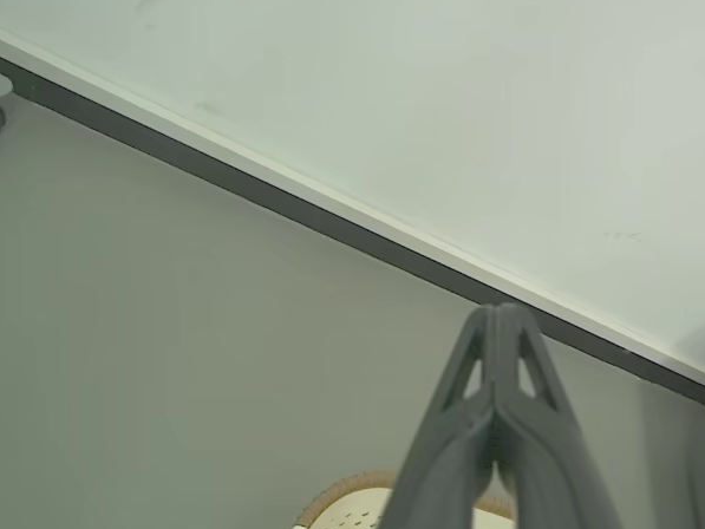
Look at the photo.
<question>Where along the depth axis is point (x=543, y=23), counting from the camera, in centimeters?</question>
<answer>Point (x=543, y=23) has a depth from the camera of 52.7 cm.</answer>
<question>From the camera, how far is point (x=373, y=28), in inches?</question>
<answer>Point (x=373, y=28) lies at roughly 22.8 in from the camera.</answer>
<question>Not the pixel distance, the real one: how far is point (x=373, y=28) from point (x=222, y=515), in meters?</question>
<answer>A straight line from point (x=373, y=28) to point (x=222, y=515) would be 0.469 m long.</answer>
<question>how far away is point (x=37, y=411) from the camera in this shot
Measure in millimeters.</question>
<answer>Seen from the camera, point (x=37, y=411) lies at a depth of 521 mm.</answer>
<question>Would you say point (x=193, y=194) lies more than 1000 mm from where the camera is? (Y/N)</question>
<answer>N</answer>
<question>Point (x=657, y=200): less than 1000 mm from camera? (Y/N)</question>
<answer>Y</answer>
